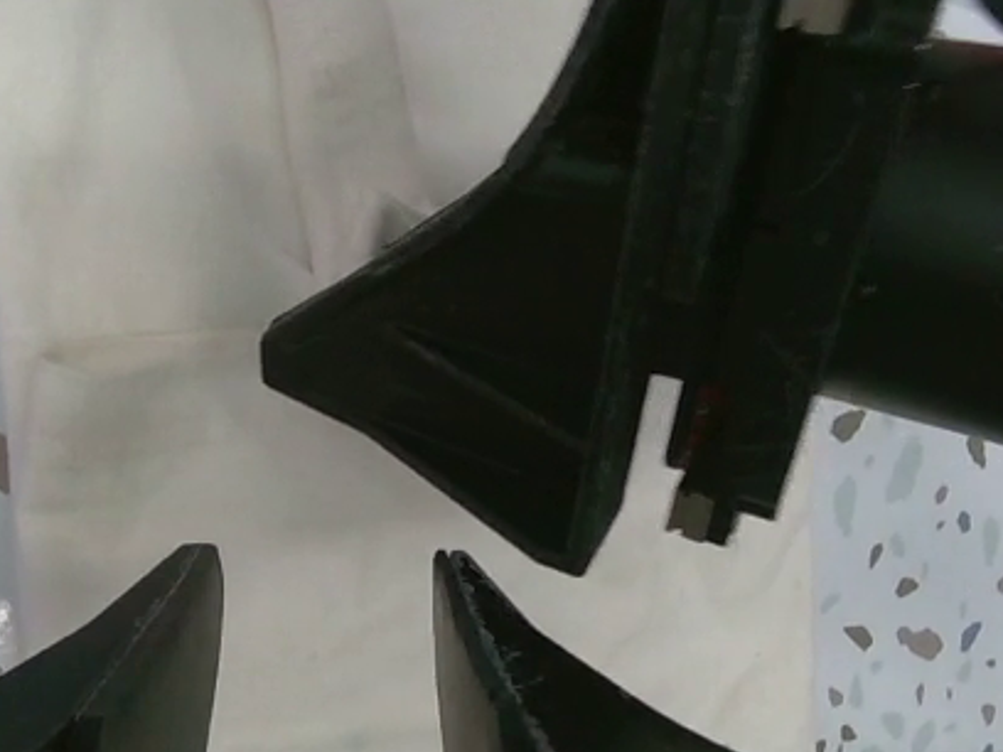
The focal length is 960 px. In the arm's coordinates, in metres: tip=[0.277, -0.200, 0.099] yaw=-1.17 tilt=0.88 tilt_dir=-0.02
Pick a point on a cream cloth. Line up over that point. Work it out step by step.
Cream cloth: at (254, 33)
Going straight down, the gripper lands at: (170, 489)
Gap right in the picture: about 0.021 m
Gap up in the picture: about 0.109 m
Picture right, in the arm's axes = (cos(yaw), sin(yaw)) = (cos(-1.17), sin(-1.17)) = (0.390, -0.921)
Picture up, in the arm's axes = (-sin(yaw), cos(yaw)) = (0.921, 0.390)
Move = gap right * picture right + gap up * picture up = 0.021 * (0.390, -0.921) + 0.109 * (0.921, 0.390) = (0.109, 0.023) m
Goal = tip + move = (0.277, -0.200) + (0.109, 0.023) = (0.386, -0.177) m
Distance to move = sqrt(0.109^2 + 0.023^2) = 0.111 m
Lined up already (within 0.02 m)? 0.111 >= 0.02, so no
